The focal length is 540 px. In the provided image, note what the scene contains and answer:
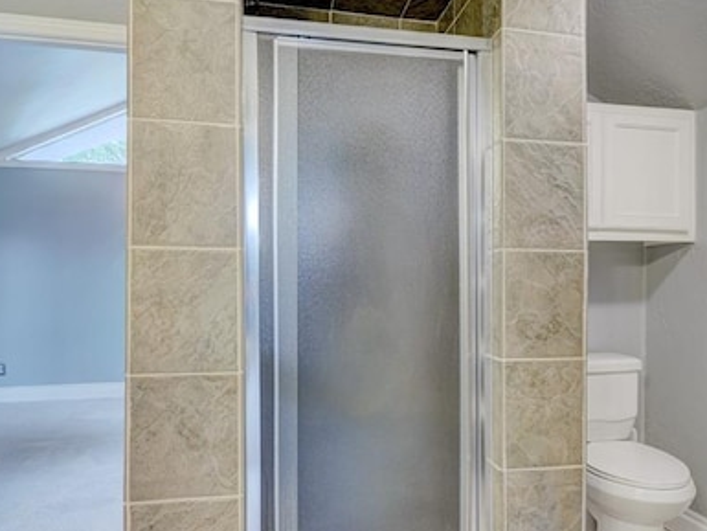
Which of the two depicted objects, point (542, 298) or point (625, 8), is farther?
point (625, 8)

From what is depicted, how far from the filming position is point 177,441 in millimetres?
1275

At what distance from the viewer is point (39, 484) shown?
3049 millimetres

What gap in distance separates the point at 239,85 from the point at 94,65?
264cm

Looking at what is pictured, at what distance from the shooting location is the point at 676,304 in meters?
2.31

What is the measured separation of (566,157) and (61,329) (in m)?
5.21

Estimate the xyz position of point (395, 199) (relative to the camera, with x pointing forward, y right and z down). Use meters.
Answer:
(1.46, 0.12, -0.18)

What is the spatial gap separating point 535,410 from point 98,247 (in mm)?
4988

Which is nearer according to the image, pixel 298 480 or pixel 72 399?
pixel 298 480

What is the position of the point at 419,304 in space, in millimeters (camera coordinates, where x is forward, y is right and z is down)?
(1456, 184, 107)

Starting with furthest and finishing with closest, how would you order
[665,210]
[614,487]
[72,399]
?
1. [72,399]
2. [665,210]
3. [614,487]

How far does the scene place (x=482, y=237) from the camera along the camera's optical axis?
1473 mm

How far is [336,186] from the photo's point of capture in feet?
4.71

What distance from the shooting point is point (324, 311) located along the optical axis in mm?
1407

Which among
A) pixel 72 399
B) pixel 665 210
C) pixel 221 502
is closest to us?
pixel 221 502

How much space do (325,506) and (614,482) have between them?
1.06m

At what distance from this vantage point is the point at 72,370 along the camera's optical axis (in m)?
5.31

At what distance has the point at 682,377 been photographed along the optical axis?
7.44ft

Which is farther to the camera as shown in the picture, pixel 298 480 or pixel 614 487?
pixel 614 487

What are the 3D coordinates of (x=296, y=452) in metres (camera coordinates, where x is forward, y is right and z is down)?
(1.38, -0.14, 0.49)

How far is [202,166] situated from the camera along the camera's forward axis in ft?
4.28

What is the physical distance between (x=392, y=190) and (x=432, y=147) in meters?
0.17

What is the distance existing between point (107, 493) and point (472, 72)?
9.19ft
